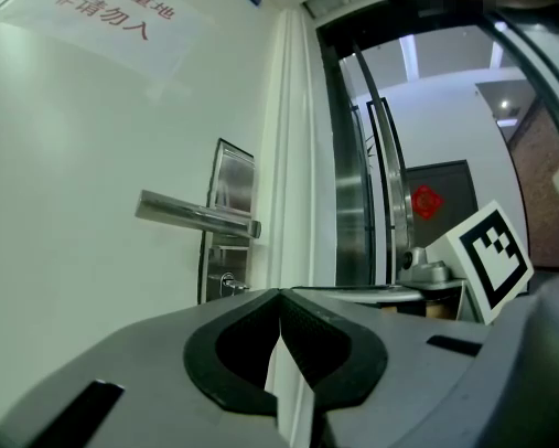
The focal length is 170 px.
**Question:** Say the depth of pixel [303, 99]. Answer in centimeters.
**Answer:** 35.0 cm.

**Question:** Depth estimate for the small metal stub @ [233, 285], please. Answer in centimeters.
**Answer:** 22.0 cm.

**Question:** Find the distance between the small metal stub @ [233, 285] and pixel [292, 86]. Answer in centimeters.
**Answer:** 44.8 cm.

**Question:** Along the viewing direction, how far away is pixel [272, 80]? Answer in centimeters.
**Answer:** 31.6 cm.

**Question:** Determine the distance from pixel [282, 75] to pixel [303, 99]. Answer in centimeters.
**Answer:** 8.1 cm.

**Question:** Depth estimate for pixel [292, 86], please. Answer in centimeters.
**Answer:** 33.2 cm.

